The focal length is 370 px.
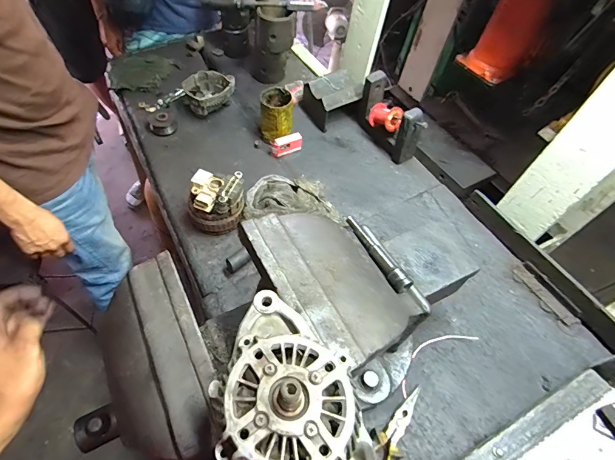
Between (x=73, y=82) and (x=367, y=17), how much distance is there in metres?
0.806

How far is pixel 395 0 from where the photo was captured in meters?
2.181

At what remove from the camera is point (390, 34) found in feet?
7.748

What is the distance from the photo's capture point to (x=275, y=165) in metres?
0.870

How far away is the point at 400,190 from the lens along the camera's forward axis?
0.857m

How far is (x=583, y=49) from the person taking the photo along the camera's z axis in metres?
0.994

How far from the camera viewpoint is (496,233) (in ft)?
2.579

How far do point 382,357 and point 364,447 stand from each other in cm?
32.0

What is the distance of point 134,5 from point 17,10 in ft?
1.740

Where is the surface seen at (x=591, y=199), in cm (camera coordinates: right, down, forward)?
(73.1, -8.3, 105.0)

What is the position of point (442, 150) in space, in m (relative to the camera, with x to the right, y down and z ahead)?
(0.412, -0.252, 1.187)

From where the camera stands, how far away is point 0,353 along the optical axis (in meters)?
0.354

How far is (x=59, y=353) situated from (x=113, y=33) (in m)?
1.196

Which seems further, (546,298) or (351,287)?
(546,298)

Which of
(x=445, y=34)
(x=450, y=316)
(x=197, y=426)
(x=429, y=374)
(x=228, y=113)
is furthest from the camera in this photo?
(x=445, y=34)

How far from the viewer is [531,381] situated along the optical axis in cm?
65.8

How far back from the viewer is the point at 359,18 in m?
1.071

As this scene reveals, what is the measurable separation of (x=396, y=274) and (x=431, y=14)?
1.114m

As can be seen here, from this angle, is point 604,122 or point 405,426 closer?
point 405,426

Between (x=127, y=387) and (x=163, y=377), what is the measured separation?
0.157 ft

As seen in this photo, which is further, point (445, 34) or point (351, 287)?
point (445, 34)

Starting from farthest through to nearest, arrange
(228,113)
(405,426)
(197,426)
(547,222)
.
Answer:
(228,113), (547,222), (405,426), (197,426)

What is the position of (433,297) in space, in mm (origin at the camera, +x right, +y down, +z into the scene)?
(205, 112, 644)
